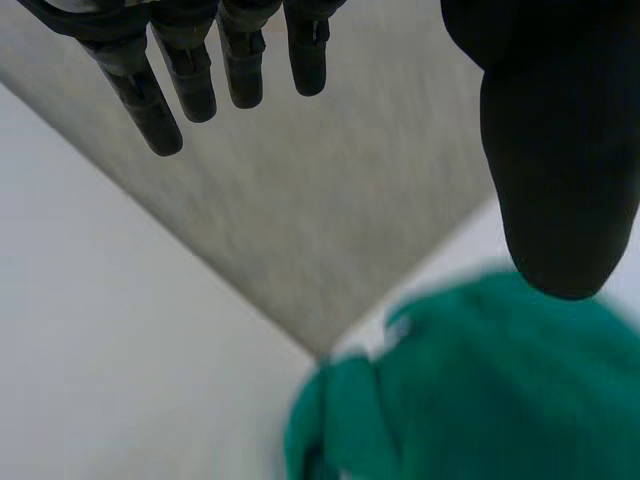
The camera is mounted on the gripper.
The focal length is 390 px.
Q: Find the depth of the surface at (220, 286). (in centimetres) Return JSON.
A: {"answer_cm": 55.4}
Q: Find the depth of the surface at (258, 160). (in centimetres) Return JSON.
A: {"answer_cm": 55.1}
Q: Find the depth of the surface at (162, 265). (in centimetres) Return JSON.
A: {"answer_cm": 47.8}
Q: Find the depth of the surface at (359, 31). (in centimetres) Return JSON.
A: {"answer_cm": 51.6}
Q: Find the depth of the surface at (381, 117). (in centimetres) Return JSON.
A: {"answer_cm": 54.4}
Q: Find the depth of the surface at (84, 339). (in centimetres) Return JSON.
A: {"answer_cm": 31.0}
